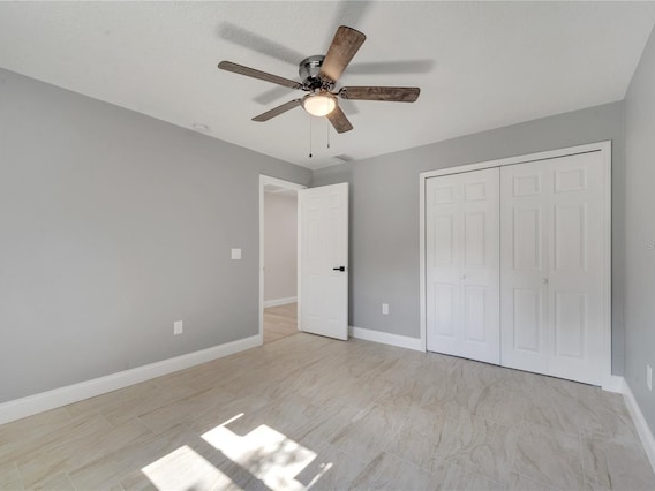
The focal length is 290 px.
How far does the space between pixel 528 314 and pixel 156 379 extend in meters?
3.65

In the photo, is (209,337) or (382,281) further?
(382,281)

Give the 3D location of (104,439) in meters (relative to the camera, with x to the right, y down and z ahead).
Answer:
(-1.45, 1.26, 1.86)

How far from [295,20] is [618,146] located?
2874mm

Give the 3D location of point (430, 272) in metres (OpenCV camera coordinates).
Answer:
(1.22, 0.32, 3.53)

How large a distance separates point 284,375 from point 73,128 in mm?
2799

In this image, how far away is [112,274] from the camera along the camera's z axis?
8.27ft

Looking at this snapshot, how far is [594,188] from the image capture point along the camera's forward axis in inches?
106

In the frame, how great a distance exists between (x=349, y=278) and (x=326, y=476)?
2727mm

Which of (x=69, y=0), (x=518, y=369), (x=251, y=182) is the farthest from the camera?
(x=251, y=182)

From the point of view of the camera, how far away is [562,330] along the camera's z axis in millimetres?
2809

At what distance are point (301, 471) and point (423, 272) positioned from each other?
98.8 inches

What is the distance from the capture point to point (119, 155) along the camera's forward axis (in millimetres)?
2566

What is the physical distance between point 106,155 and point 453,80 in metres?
2.91

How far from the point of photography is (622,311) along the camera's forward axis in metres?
2.57

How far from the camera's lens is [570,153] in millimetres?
2785

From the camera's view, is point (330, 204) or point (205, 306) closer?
point (205, 306)

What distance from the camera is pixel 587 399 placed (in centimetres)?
245

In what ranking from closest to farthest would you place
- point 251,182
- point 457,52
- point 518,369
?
point 457,52 < point 518,369 < point 251,182

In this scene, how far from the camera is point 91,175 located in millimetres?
2399

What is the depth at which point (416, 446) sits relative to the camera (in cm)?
185

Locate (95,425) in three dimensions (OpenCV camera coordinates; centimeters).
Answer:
(-162, 126, 200)

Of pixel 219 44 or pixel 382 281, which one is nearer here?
pixel 219 44
